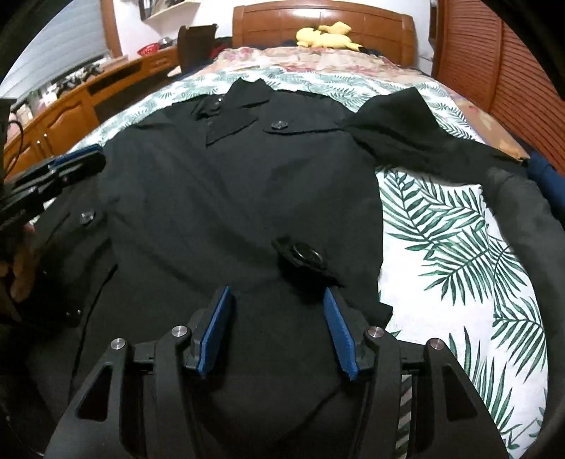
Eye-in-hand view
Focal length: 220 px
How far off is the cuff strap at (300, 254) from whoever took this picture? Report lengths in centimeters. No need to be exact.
11 centimeters.
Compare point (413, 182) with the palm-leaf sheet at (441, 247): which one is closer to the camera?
The palm-leaf sheet at (441, 247).
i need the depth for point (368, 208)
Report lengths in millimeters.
166 millimeters.
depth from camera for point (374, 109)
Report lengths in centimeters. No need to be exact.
21 centimeters.
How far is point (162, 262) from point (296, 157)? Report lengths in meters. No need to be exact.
0.16 meters.
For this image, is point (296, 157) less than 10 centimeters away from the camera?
No.
